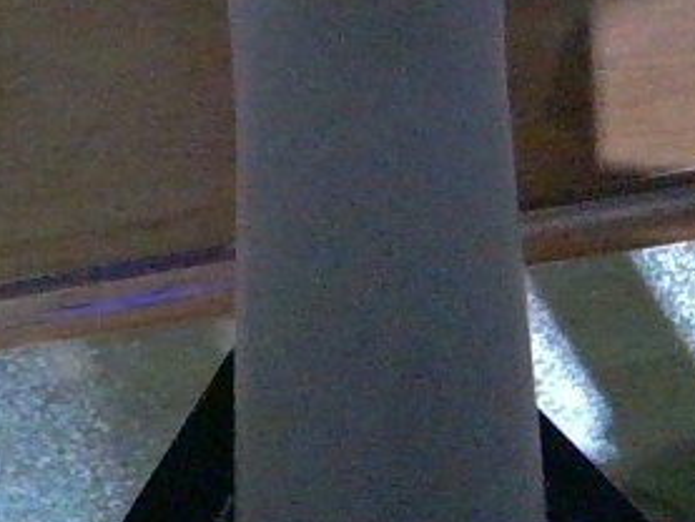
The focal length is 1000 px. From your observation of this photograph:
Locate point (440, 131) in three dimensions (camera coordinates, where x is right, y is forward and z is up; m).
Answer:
(0.007, 0.076, 0.010)

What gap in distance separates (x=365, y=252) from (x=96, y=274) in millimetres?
89

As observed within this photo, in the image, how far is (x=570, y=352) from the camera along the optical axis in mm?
654

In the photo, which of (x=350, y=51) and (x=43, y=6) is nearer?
(x=350, y=51)

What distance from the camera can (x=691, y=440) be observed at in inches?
25.59

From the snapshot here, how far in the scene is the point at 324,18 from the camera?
77 mm

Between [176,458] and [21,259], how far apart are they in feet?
0.28

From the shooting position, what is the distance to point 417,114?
0.247 ft

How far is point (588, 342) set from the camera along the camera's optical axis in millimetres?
652

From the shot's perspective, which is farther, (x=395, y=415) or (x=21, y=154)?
(x=21, y=154)

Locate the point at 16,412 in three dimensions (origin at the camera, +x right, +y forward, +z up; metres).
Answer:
(-0.233, 0.700, -0.106)

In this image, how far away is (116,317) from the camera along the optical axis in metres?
0.15

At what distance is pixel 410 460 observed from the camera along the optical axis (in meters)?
0.07

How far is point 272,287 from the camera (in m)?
0.07

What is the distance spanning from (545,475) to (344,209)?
27 mm

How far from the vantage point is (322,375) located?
0.07 metres

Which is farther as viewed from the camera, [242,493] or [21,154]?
[21,154]

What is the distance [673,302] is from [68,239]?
0.55 metres

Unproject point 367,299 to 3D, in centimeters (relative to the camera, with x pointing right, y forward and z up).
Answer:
(0.1, 7.2, -0.3)

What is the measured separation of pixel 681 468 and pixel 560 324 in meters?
0.11
